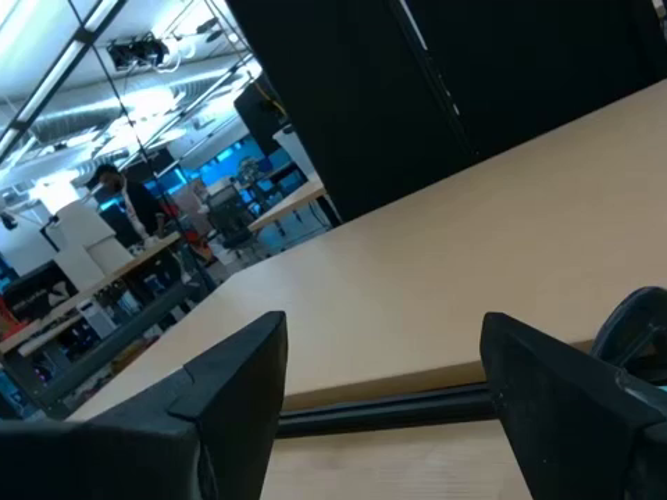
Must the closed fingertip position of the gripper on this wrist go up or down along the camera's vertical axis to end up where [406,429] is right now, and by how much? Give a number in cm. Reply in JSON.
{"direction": "down", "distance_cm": 14.0}

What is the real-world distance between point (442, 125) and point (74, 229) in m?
2.316

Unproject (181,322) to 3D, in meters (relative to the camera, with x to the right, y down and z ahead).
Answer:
(-0.427, 0.205, 1.274)

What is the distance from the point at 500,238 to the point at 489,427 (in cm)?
36.6

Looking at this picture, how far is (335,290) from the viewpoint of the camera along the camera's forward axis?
0.827m

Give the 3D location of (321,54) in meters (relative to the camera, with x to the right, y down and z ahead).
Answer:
(-0.035, -0.586, 1.358)

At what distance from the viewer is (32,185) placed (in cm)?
521.1

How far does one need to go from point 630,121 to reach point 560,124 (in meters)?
0.296

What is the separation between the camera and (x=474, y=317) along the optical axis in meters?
0.502

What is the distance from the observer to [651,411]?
59 mm

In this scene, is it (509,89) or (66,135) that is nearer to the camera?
(509,89)

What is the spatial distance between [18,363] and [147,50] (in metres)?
4.113

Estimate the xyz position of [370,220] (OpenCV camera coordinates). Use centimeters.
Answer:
(9.7, -7.8, 119.2)

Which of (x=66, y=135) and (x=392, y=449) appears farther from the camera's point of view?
(x=66, y=135)

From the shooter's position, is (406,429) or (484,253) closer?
(406,429)

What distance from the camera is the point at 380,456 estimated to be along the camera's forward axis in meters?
0.384

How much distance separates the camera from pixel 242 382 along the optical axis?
0.074 metres

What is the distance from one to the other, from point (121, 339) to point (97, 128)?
13.428 feet

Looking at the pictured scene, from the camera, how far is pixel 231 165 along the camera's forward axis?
17.140 ft

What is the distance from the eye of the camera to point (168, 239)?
9.324 ft

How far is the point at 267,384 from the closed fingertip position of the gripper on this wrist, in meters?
0.034

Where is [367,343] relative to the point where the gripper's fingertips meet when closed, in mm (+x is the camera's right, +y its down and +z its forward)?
(32, 102, 476)

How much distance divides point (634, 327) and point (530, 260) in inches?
10.66

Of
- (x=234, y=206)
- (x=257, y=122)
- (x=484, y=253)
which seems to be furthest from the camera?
(x=234, y=206)

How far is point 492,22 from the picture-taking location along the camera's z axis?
1.146 m

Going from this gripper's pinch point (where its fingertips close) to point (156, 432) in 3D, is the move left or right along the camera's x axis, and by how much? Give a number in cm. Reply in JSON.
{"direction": "left", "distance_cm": 3.2}

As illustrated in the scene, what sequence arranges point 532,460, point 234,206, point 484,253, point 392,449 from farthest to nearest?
point 234,206 > point 484,253 > point 392,449 > point 532,460
